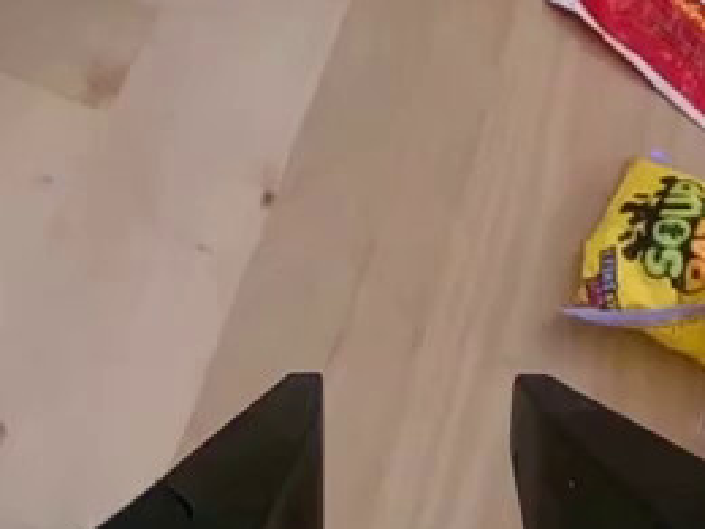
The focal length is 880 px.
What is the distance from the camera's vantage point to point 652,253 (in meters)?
0.223

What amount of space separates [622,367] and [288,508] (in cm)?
17.4

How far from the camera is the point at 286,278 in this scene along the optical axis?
0.720 ft

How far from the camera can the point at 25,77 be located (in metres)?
0.220

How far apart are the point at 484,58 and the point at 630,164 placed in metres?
0.053

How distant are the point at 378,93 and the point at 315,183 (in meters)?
0.034

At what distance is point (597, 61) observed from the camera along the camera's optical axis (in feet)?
0.881

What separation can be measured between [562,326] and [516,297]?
0.015m

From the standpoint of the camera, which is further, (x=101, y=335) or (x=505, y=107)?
(x=505, y=107)

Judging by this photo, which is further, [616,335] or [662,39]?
[662,39]

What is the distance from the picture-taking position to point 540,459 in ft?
0.328

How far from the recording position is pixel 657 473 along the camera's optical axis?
77 mm

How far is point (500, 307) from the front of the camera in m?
0.231

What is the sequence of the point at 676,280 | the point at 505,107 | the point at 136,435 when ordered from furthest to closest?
1. the point at 505,107
2. the point at 676,280
3. the point at 136,435

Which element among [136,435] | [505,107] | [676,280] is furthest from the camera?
[505,107]

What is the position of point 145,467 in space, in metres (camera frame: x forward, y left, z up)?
(0.196, 0.046, -0.045)

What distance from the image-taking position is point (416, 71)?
0.251 m

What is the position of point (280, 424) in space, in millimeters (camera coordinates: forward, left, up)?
(88, 7, -16)

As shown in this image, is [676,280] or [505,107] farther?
[505,107]

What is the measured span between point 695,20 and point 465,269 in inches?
4.51

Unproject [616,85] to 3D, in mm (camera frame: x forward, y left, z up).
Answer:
(267, -80, 55)

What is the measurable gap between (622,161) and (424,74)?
0.064 meters

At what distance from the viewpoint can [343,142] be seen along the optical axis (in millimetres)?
237
